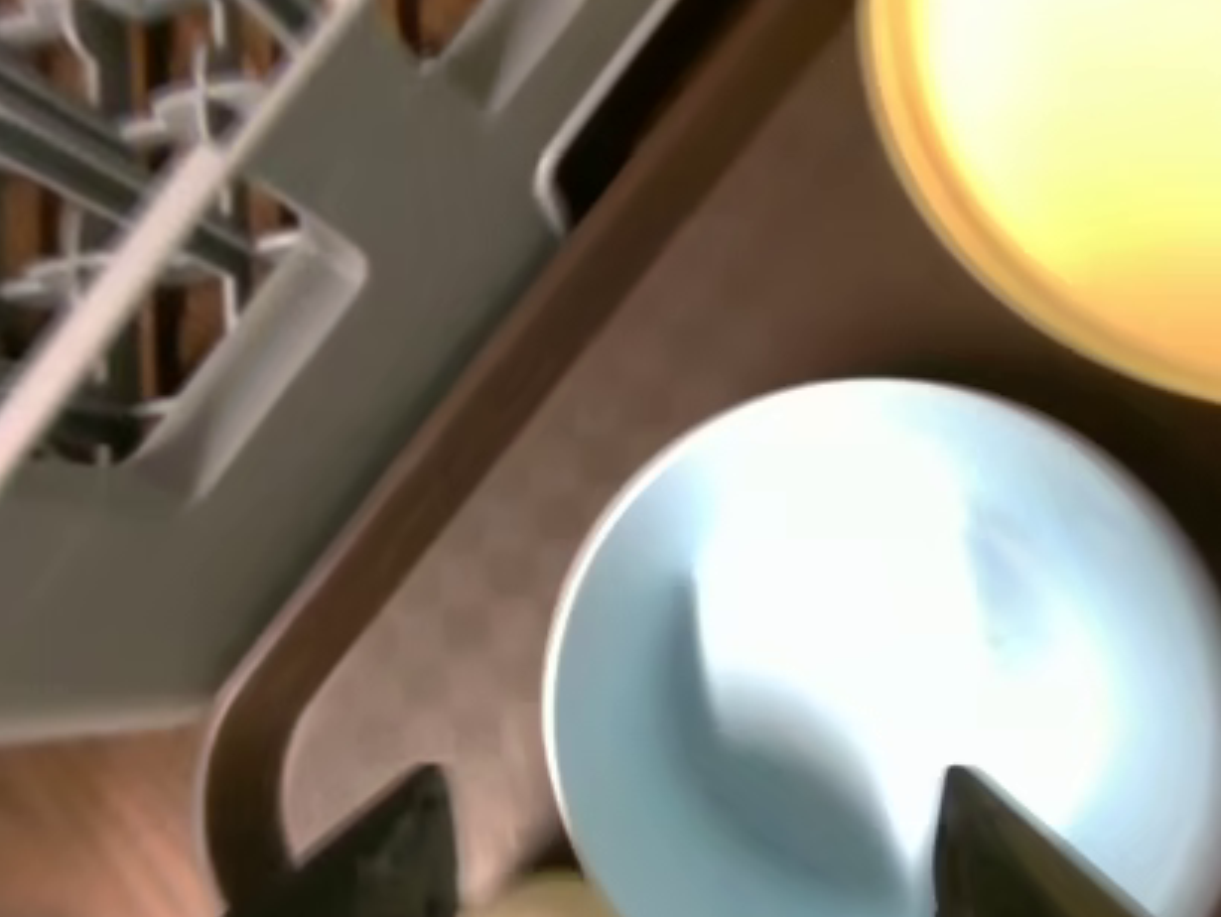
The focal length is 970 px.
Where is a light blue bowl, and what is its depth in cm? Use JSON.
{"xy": [885, 596], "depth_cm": 21.2}
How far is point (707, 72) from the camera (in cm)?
22.7
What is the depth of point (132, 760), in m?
0.251
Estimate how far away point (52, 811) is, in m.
0.254
